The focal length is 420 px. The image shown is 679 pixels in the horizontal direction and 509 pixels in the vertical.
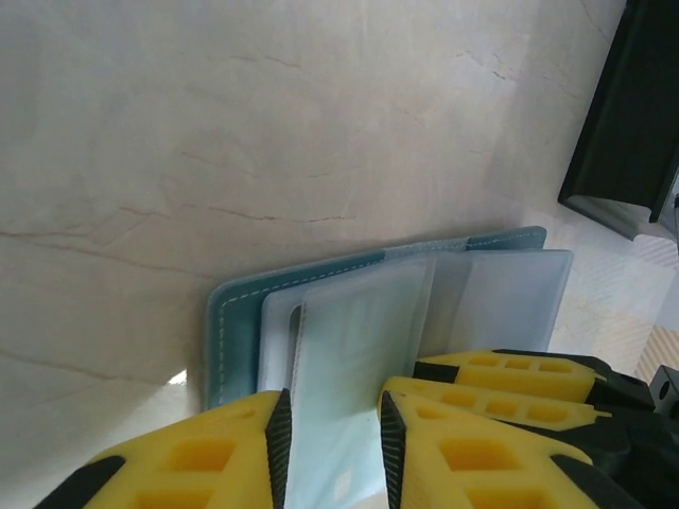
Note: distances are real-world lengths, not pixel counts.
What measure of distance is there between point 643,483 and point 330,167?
10.3cm

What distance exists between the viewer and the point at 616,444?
9.2 cm

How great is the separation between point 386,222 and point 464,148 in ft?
0.140

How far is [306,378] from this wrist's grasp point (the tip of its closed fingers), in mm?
21

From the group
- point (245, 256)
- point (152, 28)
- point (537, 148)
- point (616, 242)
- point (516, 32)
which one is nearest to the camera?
point (152, 28)

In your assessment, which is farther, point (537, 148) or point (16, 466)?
point (537, 148)

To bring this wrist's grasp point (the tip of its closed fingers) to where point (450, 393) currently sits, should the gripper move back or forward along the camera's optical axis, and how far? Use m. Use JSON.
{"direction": "forward", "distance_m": 0.032}

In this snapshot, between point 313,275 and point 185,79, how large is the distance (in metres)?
0.056

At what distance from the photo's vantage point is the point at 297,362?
108 millimetres

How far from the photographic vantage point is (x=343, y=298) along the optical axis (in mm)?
113

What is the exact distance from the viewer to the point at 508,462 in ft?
0.211

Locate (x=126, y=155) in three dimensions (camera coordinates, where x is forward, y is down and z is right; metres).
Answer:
(0.075, -0.018, -0.037)

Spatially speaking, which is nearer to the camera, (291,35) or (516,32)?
(291,35)

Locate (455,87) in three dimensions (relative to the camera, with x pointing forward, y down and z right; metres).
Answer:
(0.131, -0.053, 0.039)

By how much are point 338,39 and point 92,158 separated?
61 millimetres

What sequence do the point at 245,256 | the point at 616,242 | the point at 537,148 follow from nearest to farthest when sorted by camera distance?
1. the point at 245,256
2. the point at 537,148
3. the point at 616,242

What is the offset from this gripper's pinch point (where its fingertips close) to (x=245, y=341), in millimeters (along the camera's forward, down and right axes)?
(9, -14, -22)

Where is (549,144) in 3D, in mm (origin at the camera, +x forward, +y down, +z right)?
(188, -51, 98)

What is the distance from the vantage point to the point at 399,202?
129 mm

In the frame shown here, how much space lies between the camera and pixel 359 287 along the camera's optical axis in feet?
0.382

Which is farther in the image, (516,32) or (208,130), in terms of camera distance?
(516,32)

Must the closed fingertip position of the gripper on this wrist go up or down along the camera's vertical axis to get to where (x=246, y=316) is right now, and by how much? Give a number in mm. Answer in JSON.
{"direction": "up", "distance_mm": 21}

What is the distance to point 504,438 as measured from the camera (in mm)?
68

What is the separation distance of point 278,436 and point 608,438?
76 mm

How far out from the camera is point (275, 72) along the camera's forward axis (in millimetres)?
89

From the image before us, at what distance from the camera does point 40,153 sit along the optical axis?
0.066 metres

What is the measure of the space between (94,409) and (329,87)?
0.088 meters
